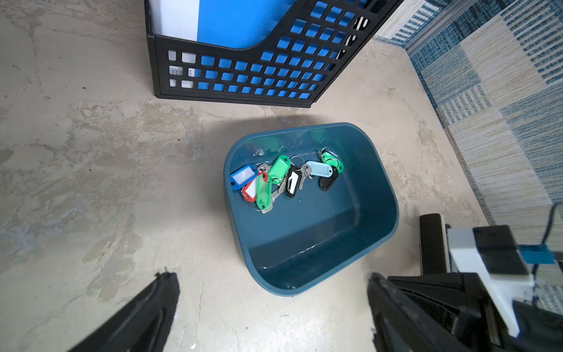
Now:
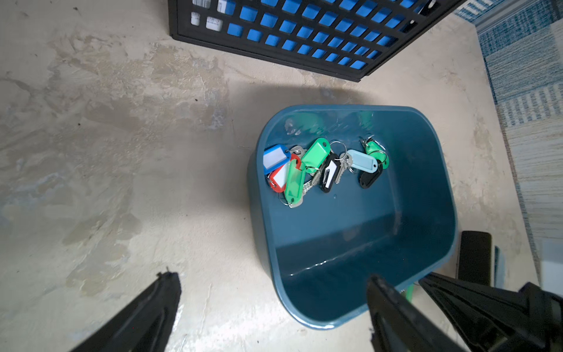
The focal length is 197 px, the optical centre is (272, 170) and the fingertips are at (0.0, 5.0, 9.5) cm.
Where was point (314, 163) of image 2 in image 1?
[278, 176]
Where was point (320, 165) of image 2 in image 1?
[284, 176]
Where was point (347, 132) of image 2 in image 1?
[303, 147]
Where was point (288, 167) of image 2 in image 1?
[257, 181]
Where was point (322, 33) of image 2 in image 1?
[269, 79]
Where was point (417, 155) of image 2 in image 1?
[362, 159]
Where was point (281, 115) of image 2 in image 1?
[241, 142]
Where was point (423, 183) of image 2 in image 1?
[370, 179]
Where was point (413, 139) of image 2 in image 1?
[357, 146]
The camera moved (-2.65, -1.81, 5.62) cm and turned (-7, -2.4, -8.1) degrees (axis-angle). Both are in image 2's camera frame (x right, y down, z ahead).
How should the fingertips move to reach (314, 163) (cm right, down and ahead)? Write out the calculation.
In image 1: (278, 176)
Lens distortion: small
Without the rotation = (278, 176) rotated by (7, 2.4, 8.1) degrees = (287, 153)
Parallax in x = 287 - 314 = -27 px
Pixels from centre = 287 - 272 = 15 px
Depth = (focal length · move right - pixels from centre · move ahead) / parallax = (197 · (-2.65) - 15 · 5.62) / (-27) = (-522.05 - 84.3) / (-27) = -606.35 / (-27) = 22.5 cm
Right of the camera = (x - centre x) · depth / focal length = (314 - 272) · 22.5 / 197 = 4.8 cm
Down from the camera = (y - centre y) · depth / focal length = (163 - 170) · 22.5 / 197 = -0.8 cm
Offset = (right, down, depth) - fingertips = (4.8, -0.8, 22.5) - (0.0, 5.0, 9.5) = (4.8, -5.8, 13.0) cm
Is that point where the fingertips would close? no
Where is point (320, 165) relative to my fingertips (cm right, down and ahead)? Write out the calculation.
In image 1: (284, 176)
Lens distortion: small
Without the rotation = (284, 176) rotated by (7, 2.4, 8.1) degrees = (293, 154)
Parallax in x = 293 - 320 = -27 px
Pixels from centre = 293 - 272 = 21 px
Depth = (focal length · move right - pixels from centre · move ahead) / parallax = (197 · (-2.65) - 21 · 5.62) / (-27) = (-522.05 - 118.02) / (-27) = -640.07 / (-27) = 23.7 cm
Right of the camera = (x - centre x) · depth / focal length = (320 - 272) · 23.7 / 197 = 5.8 cm
Down from the camera = (y - centre y) · depth / focal length = (165 - 170) · 23.7 / 197 = -0.6 cm
Offset = (right, down, depth) - fingertips = (5.8, -0.6, 23.7) - (0.0, 5.0, 9.5) = (5.8, -5.6, 14.2) cm
Is that point where the fingertips would close? no
